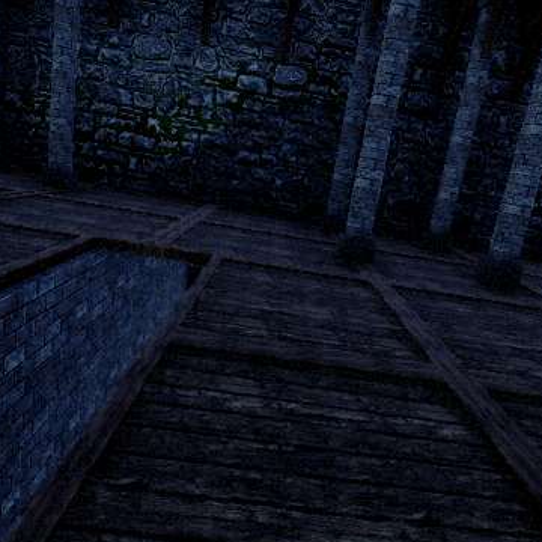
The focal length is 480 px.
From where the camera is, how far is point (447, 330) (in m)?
4.71

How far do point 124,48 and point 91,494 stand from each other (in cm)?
1288

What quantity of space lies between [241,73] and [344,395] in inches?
448

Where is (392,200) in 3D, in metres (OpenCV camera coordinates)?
(3.24, -1.83, 12.62)

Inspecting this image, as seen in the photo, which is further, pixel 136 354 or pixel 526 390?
pixel 136 354

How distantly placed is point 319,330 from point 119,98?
35.8 feet

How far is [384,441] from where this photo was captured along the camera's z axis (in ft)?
8.16

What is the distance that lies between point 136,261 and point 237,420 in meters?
6.05

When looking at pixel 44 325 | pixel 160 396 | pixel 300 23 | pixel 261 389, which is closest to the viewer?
pixel 160 396

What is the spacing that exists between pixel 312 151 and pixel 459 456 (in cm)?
1104

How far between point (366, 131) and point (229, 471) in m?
6.27

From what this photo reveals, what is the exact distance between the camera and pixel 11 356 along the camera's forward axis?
4.42m

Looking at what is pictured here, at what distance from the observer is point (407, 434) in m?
2.61

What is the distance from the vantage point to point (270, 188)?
12.9 meters

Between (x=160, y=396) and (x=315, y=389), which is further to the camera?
(x=315, y=389)

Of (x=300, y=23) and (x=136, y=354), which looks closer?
(x=136, y=354)

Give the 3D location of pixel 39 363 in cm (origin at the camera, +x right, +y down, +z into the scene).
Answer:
(-233, 95, 503)

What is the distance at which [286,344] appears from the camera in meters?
3.59

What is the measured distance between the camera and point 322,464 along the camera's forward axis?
7.29ft

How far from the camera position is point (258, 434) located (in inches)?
94.4

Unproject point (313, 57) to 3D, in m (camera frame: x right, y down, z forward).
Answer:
(1.14, -5.44, 12.52)

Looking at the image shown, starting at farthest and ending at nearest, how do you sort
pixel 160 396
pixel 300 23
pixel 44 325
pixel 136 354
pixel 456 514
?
1. pixel 300 23
2. pixel 136 354
3. pixel 44 325
4. pixel 160 396
5. pixel 456 514

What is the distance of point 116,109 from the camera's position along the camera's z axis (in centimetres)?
1292
